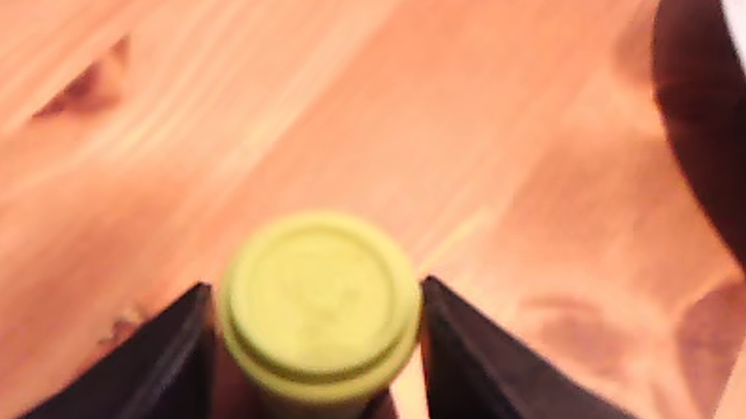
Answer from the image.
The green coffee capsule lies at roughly 5 inches from the camera.
